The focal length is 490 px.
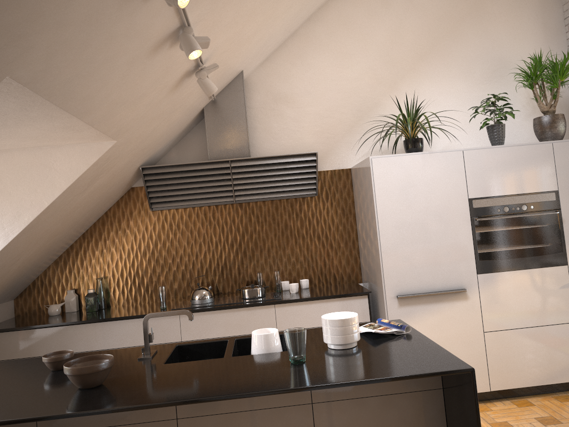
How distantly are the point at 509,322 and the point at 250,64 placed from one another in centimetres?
304

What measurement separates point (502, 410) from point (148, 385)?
2845 millimetres

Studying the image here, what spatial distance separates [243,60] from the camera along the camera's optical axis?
4125 mm

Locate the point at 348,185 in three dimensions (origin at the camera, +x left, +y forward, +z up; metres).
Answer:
(-0.60, 4.65, 0.06)

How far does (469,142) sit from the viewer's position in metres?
4.74

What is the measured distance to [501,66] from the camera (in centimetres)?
481

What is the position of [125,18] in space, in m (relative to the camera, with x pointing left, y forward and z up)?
(0.71, 2.19, 0.77)

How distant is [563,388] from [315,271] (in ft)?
7.20

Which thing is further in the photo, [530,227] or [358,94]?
[358,94]

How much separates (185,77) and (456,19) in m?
2.91

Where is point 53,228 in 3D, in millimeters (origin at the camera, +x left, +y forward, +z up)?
(1744, 3710, -273)

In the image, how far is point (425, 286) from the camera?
3.83 meters

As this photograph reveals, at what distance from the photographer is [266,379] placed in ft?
6.58

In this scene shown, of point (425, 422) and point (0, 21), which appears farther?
point (425, 422)

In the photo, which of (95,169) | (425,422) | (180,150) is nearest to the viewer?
(425,422)

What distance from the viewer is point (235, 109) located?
433 centimetres

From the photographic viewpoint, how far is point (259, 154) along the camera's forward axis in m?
4.62

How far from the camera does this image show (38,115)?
96.9 inches

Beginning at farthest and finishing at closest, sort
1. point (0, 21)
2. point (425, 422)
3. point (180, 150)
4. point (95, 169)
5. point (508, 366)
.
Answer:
point (180, 150) → point (508, 366) → point (95, 169) → point (425, 422) → point (0, 21)

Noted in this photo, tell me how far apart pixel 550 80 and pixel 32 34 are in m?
4.13

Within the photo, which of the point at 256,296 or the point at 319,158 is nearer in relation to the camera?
the point at 256,296

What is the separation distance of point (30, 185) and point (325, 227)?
2495 mm

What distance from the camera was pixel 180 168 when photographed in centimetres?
425
